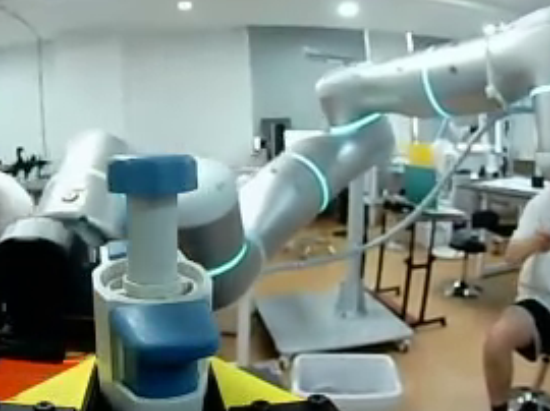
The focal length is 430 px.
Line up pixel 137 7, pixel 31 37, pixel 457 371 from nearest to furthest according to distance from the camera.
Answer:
pixel 457 371, pixel 137 7, pixel 31 37

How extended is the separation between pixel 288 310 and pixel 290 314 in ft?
0.164

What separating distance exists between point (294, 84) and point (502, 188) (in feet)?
10.858

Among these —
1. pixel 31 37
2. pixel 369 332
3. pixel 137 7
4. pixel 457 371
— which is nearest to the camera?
pixel 457 371

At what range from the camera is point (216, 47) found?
5.176 meters

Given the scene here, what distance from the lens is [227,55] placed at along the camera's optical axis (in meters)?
5.240

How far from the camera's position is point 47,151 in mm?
4703

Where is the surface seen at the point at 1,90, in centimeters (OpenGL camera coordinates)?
(-335.7, 149.2, -449.5)

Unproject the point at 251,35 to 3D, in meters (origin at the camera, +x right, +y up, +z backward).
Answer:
(-0.215, 2.182, -5.308)

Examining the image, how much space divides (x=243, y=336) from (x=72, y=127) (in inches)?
152.70

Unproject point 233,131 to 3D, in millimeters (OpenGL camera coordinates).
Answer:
(-510, 934, -5404)

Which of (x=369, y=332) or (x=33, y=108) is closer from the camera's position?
(x=369, y=332)

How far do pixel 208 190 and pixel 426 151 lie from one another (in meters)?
4.279

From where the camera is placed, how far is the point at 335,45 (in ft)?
18.460

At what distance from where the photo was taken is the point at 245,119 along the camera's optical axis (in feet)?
17.855

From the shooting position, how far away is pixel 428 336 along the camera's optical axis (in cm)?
247.9

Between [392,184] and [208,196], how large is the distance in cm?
461.9

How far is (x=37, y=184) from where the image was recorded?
3906 millimetres

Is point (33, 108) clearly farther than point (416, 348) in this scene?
Yes

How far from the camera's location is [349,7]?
452.9 cm

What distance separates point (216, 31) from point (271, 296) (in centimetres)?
368.2

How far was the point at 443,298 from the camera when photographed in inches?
121.04

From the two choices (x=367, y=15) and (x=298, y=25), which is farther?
(x=298, y=25)
